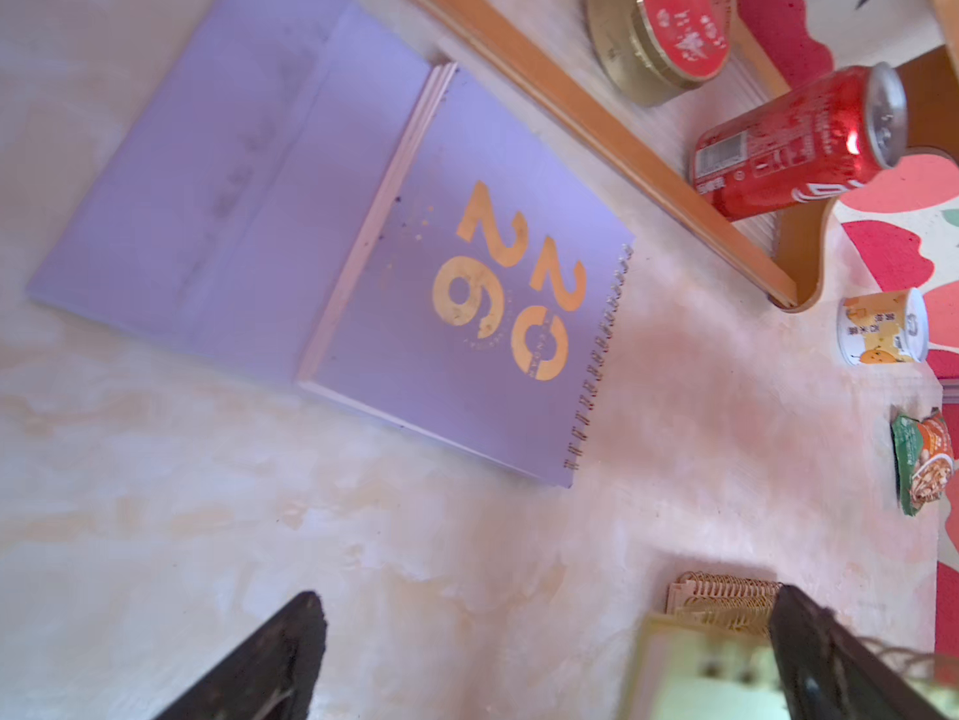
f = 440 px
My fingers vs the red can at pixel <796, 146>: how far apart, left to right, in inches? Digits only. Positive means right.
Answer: 5.9
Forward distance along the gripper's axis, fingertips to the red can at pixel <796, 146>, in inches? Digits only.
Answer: 8.7
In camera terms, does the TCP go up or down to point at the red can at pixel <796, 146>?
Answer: up
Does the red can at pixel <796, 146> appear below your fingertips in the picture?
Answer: no
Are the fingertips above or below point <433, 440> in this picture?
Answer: below
